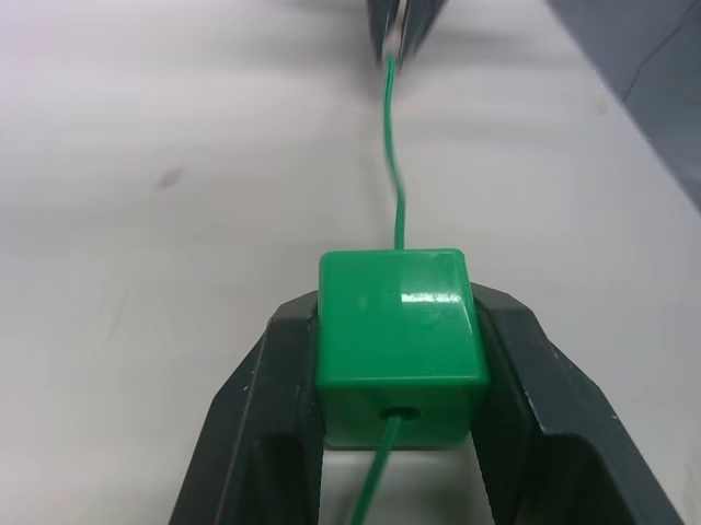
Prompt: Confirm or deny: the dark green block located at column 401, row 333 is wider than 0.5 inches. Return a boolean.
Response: true

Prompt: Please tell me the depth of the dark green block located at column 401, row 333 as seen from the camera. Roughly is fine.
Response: 3 inches

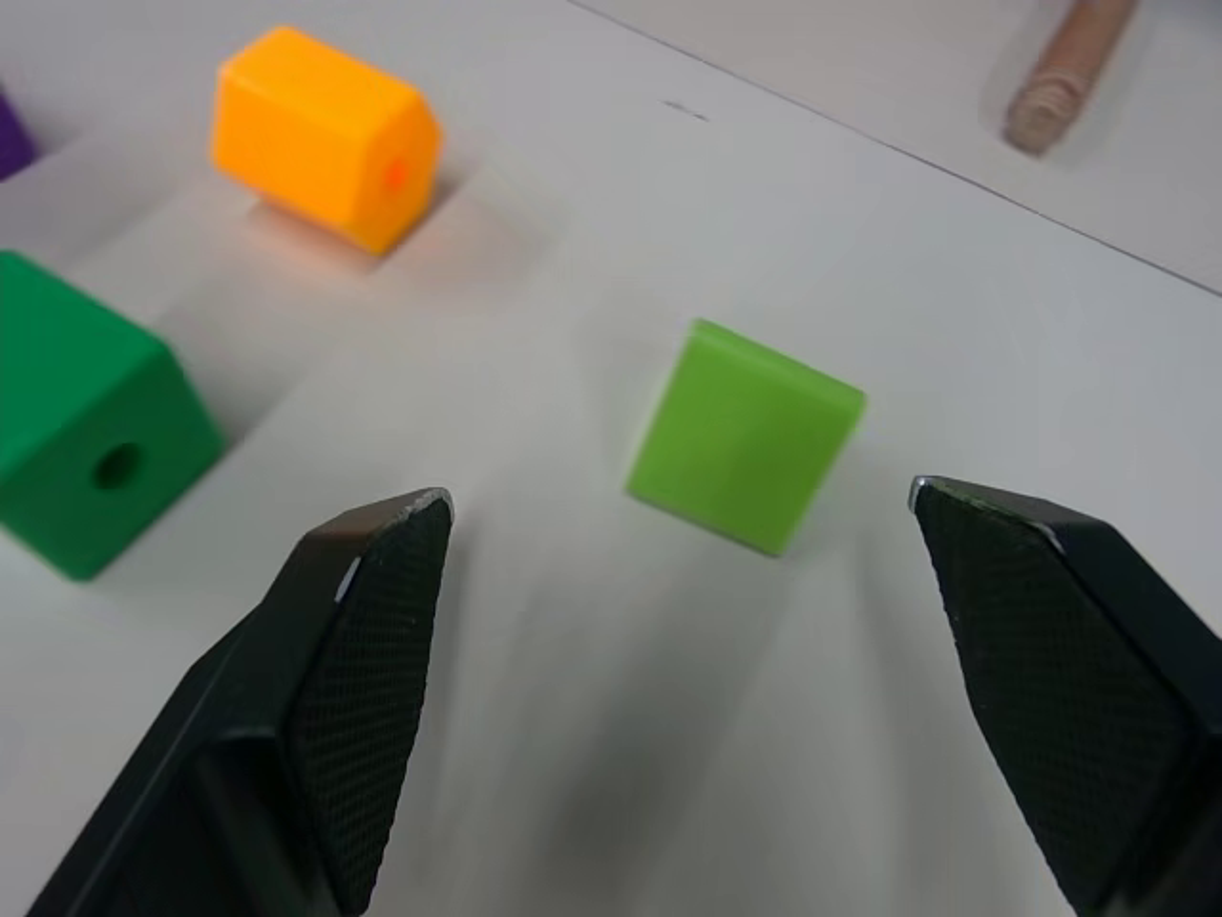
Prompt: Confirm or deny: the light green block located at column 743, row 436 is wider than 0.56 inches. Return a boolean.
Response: true

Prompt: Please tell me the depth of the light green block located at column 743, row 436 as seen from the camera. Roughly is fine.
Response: 4 inches

